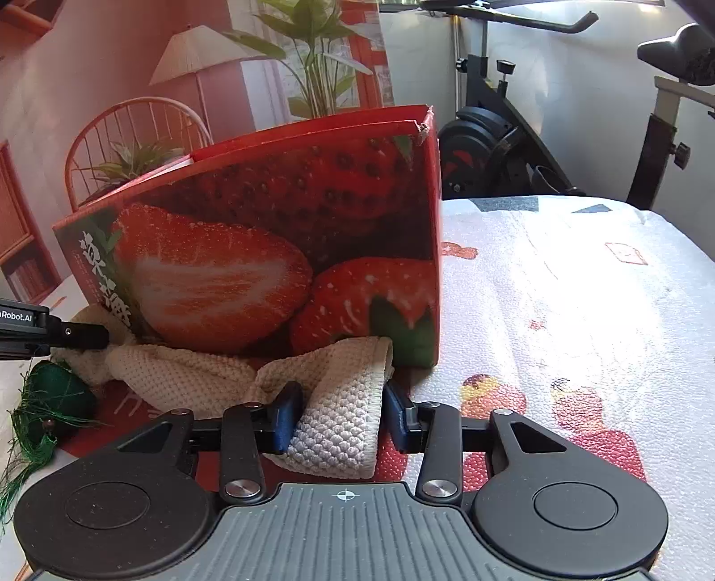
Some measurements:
1. Does the camera see the tall red strawberry-printed box near (x=276, y=263) from a shorter distance than point (x=517, y=278)? Write 1 for yes and 0 for no.
1
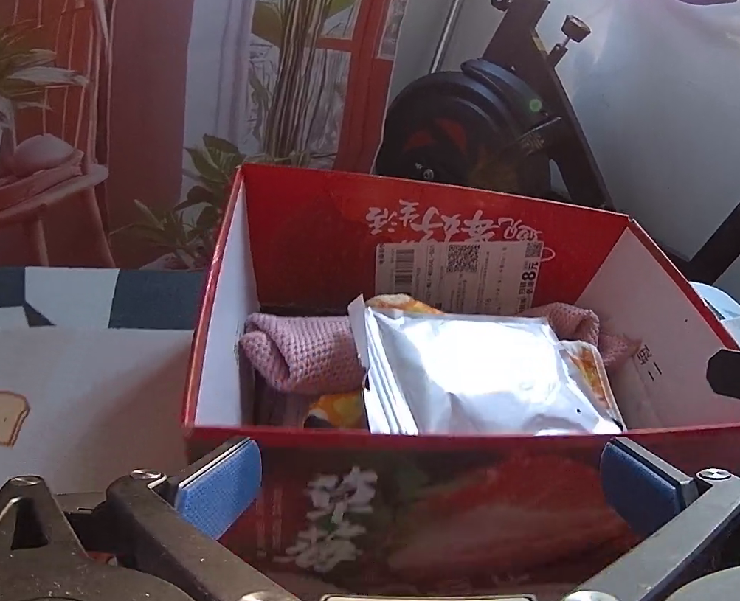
2. Does the camera see the flat white foil pouch near (x=476, y=367) from a shorter distance than point (x=347, y=43)? Write 1 for yes and 0 for no.
1
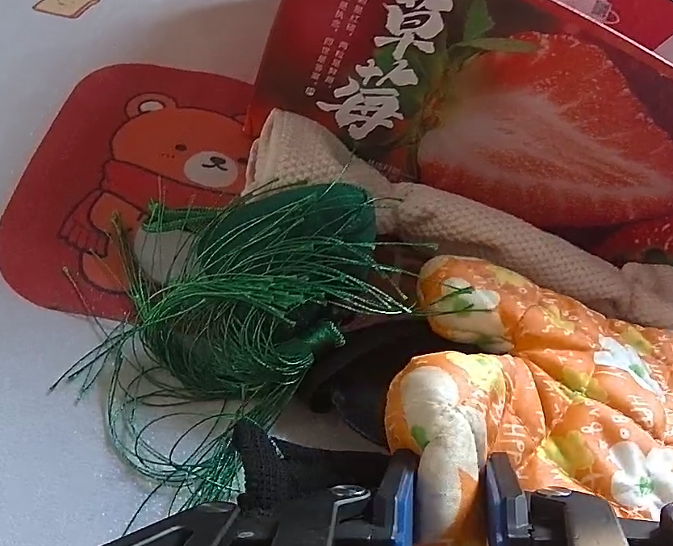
3. Does the camera see point (x=283, y=348) from a shorter distance than the oven mitt near (x=621, y=414)? Write 1 for yes and 0 for no.
0
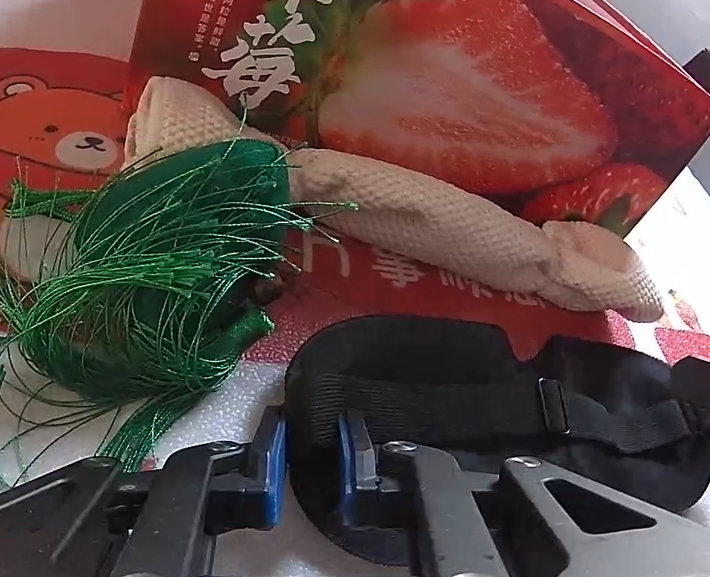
4. Does the camera see point (x=38, y=271) from a shorter distance than the black eye mask near (x=471, y=381)? Write 1 for yes and 0 for no.
1
